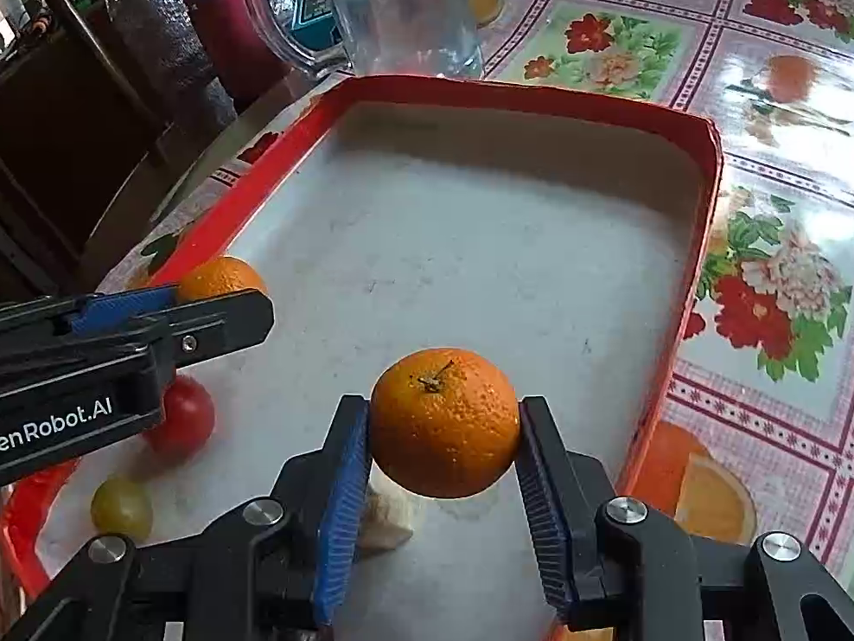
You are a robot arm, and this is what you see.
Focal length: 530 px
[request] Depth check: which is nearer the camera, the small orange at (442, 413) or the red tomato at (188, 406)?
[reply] small orange
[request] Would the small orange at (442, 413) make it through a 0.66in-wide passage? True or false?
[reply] False.
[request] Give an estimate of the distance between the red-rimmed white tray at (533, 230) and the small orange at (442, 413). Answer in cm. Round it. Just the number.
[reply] 13
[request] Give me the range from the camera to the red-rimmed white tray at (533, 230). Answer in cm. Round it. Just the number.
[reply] 22
